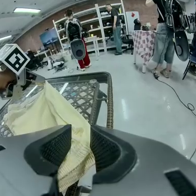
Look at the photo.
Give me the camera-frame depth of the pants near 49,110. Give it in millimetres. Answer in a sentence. The distance between the lens and the pants near 49,110 is 219 millimetres.
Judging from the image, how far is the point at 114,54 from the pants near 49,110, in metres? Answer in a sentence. A string stretched from the point at 114,54 to the pants near 49,110 would measure 2.963 metres.
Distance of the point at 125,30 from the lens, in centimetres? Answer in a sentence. Looking through the camera, the point at 125,30 is about 240.5 centimetres away.
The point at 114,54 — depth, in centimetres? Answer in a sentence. The distance between the lens and the point at 114,54 is 258.9 centimetres.
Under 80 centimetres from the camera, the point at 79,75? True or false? True
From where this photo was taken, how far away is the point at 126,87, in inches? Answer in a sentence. The distance from the camera to the point at 126,87 is 50.7 inches.
